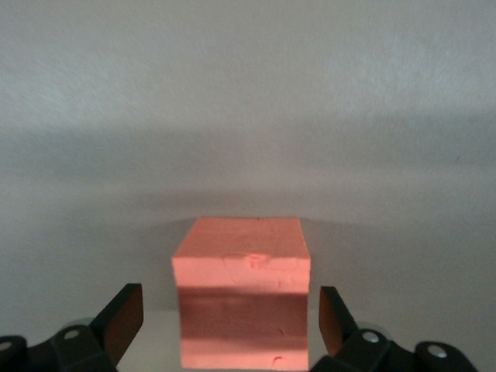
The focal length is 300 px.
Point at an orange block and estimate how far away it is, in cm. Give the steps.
Position in the image: (242, 269)
Opposite edges: (178, 294), (308, 294)
Span in the image = 308 - 178 = 130 px
True span ≈ 5.6 cm
Depth = focal length * true span / span in the image = 300 * 5.6 / 130 = 12.9 cm
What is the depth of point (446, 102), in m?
0.162
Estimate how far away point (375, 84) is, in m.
0.161
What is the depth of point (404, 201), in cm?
17.5
